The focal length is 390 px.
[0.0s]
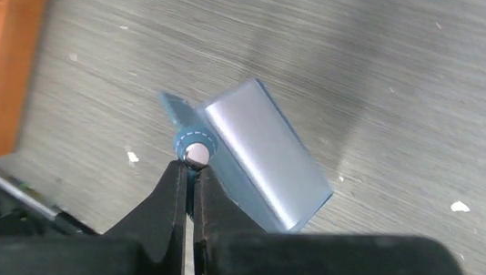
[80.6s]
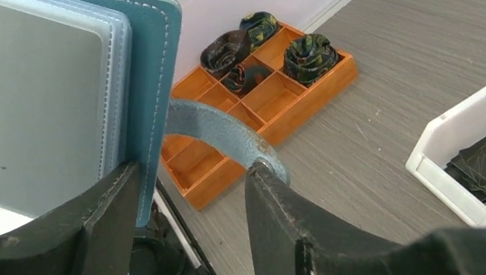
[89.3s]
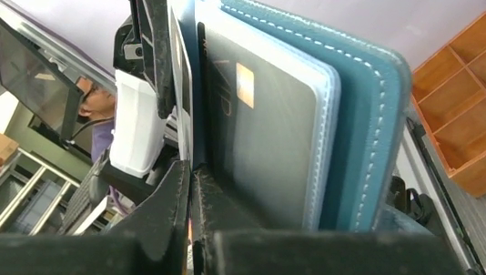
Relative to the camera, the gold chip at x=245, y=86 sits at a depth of 0.102 m.
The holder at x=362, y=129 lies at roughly 0.076 m from the camera.
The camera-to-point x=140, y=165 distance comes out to 0.488 m.
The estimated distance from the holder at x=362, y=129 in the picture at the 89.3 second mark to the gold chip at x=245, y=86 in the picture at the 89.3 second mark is 0.036 m.
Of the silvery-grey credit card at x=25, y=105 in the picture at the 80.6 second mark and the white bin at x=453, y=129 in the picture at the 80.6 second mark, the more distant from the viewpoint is the white bin.
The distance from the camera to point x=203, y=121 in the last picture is 0.136 m.
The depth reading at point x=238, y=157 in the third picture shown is 0.118 m.
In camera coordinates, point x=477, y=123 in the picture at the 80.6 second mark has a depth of 0.486 m.
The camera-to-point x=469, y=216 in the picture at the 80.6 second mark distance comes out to 0.445 m.
